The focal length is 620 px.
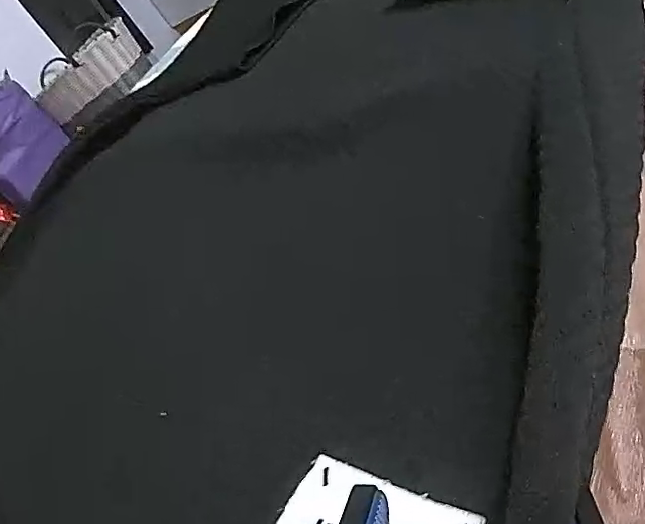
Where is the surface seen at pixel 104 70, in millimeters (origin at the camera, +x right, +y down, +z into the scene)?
(-736, -639, 1884)

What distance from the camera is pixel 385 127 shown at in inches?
9.97

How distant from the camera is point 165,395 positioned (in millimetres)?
217

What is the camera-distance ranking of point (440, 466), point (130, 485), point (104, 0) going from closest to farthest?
point (440, 466) < point (130, 485) < point (104, 0)

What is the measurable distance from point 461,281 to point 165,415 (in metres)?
0.11

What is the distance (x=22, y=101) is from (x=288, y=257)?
6.664 feet

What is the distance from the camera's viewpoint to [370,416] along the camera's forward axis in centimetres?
16.3

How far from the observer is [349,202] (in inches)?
9.18

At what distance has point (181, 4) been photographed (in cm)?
353.2

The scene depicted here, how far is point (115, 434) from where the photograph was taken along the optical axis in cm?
21.8

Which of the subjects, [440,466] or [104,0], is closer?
[440,466]

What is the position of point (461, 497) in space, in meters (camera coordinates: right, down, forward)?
(0.031, 0.055, 0.133)

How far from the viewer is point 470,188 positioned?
0.20 m

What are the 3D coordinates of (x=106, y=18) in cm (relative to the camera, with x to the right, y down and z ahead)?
(-137.1, -150.3, 342.1)

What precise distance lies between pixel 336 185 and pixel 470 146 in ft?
0.19

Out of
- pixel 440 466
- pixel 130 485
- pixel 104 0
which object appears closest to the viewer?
pixel 440 466

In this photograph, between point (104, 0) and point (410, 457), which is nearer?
point (410, 457)

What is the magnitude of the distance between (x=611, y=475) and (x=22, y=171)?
209.3cm

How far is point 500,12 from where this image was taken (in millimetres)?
280

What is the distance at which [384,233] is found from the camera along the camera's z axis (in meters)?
0.21

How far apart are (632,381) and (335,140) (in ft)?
0.57

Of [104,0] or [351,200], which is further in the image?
[104,0]

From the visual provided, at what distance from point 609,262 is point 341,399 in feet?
0.27
